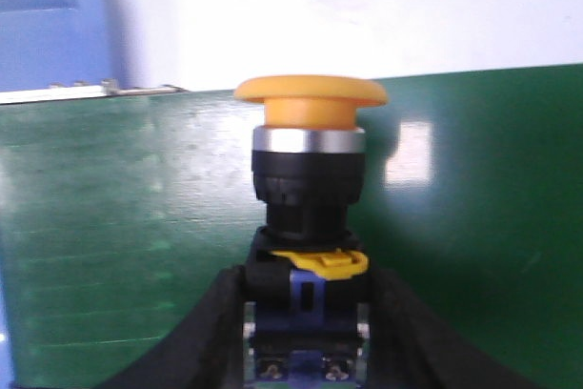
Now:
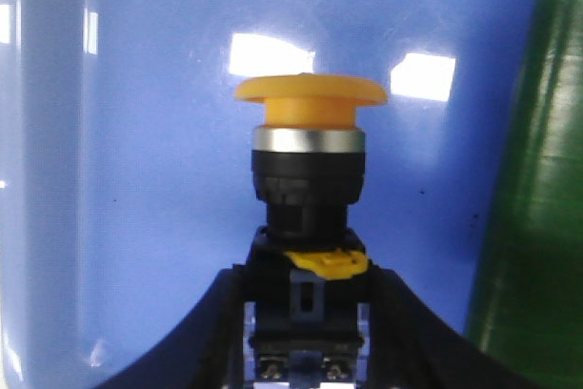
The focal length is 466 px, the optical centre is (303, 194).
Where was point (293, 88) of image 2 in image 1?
moved
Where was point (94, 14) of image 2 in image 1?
out of view
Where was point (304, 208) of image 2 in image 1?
moved
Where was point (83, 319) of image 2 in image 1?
out of view
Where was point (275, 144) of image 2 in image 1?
moved
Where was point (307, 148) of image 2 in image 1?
moved
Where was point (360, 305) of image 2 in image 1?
moved
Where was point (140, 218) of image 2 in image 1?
out of view
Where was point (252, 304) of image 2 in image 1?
moved
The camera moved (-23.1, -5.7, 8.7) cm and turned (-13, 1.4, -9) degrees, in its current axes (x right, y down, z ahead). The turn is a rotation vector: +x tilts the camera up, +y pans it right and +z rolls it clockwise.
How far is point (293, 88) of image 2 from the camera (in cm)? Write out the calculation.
In image 1: it moved, so can't triangulate
Estimated depth: about 11.0 cm
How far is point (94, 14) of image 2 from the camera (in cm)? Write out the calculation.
In image 1: out of view, so can't triangulate
Estimated depth: about 21.7 cm
